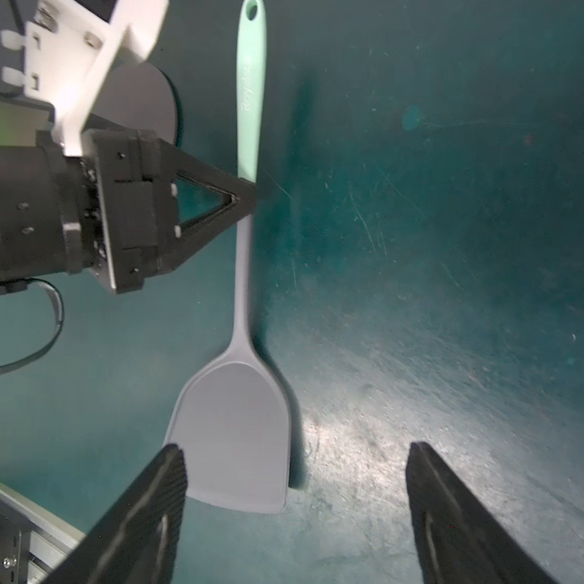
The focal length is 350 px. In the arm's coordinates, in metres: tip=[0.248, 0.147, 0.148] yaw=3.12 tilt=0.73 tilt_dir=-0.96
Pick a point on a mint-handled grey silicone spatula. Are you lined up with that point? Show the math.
Mint-handled grey silicone spatula: pixel (229, 425)
Spot straight below the gripper: (397, 374)
Gap right in the image ~ -0.125 m
Gap up in the image ~ -0.047 m
Image right, in the arm's axes = (cos(yaw), sin(yaw)) = (cos(3.12), sin(3.12)) = (-1.000, 0.022)
Image up, in the arm's axes = (-sin(yaw), cos(yaw)) = (-0.022, -1.000)
Move = gap right * image right + gap up * image up = -0.125 * (-1.000, 0.022) + (-0.047) * (-0.022, -1.000) = (0.126, 0.044) m
New position = tip + move = (0.248, 0.147) + (0.126, 0.044) = (0.374, 0.191) m
Distance to move = sqrt(0.126**2 + 0.044**2) = 0.133 m
Lined up (within 0.02 m)? 0.133 >= 0.02, so no
